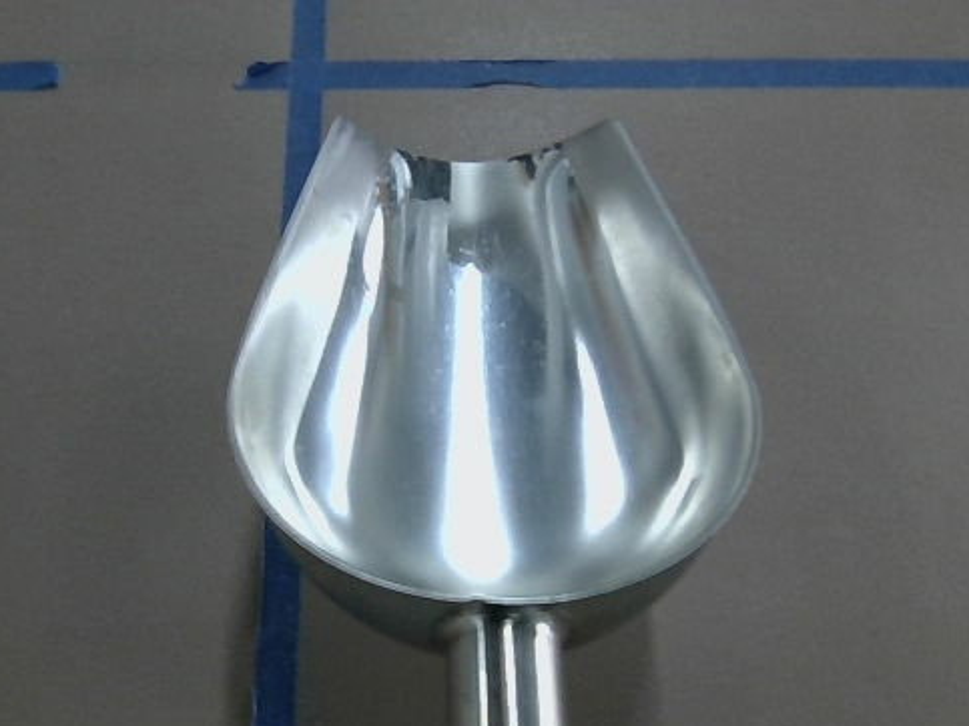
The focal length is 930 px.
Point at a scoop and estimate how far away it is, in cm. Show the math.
Position in the image: (544, 386)
Edges: (334, 597), (756, 406)
Size in the image = sqrt((756 - 334)^2 + (597 - 406)^2) = 463 px
Actual size ≈ 8.5 cm
Depth = focal length * actual size / size in the image = 930 * 8.5 / 463 = 17.1 cm
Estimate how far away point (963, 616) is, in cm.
22.3
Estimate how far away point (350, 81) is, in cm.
27.0
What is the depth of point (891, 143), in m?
0.265
